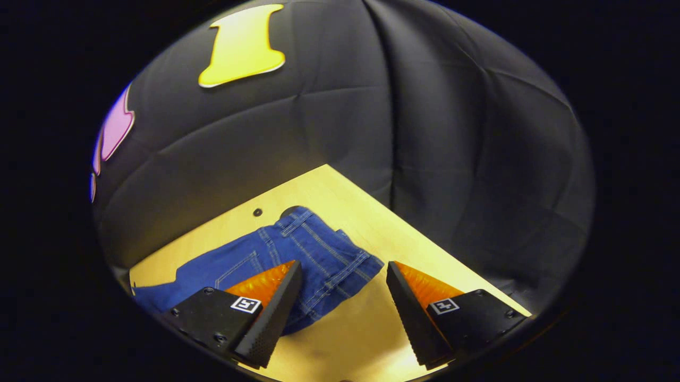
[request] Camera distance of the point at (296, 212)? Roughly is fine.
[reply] It's 0.25 meters away.
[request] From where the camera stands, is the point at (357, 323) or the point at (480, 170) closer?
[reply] The point at (357, 323), by the look of it.
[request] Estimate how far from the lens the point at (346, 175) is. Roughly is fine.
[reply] I'd say 0.48 meters.
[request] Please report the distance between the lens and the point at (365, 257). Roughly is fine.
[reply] 0.18 meters, roughly.
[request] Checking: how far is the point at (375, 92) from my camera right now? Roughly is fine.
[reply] It's about 0.35 meters away.
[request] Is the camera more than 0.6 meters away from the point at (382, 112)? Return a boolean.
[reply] False
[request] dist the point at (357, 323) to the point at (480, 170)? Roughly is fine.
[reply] Approximately 0.51 meters.
